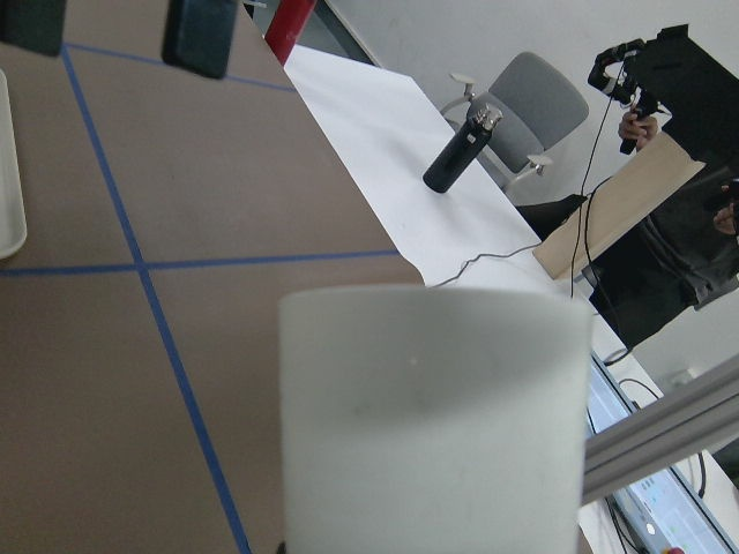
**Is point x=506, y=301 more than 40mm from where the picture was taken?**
yes

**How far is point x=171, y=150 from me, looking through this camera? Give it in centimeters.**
71.4cm

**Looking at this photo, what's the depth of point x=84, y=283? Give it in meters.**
0.522m

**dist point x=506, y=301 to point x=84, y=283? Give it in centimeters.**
52.4cm

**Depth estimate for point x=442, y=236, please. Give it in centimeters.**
116.4cm

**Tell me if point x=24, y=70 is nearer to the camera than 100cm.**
yes

